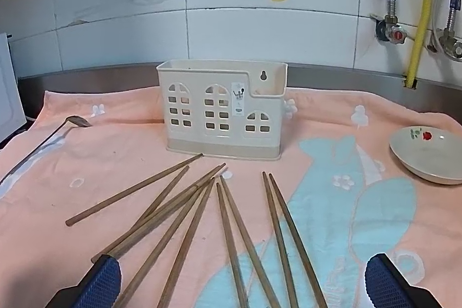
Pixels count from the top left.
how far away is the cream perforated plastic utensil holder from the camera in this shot About 17.2in
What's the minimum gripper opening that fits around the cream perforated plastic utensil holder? About 7.3in
